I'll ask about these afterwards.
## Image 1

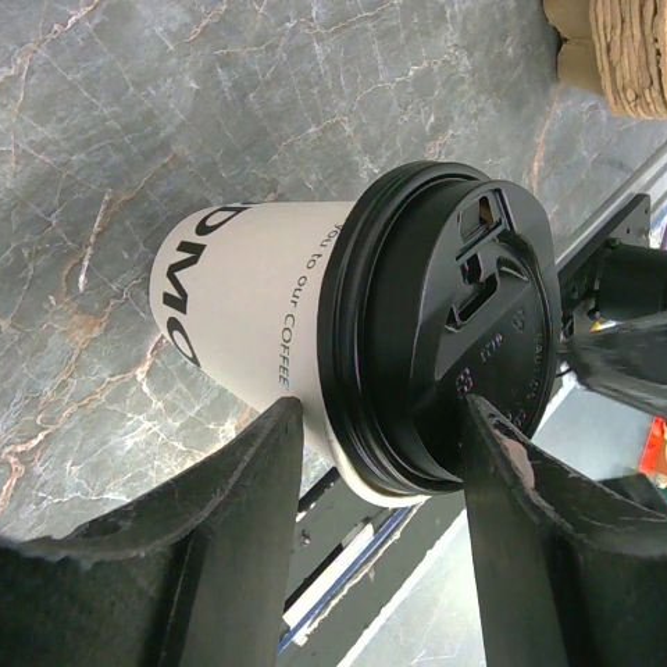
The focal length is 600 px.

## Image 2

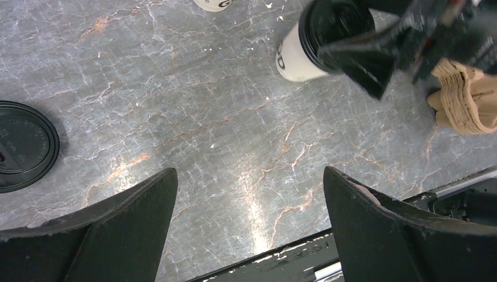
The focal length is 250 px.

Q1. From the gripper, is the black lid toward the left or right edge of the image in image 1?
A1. Right

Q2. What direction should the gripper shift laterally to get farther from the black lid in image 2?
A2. Right

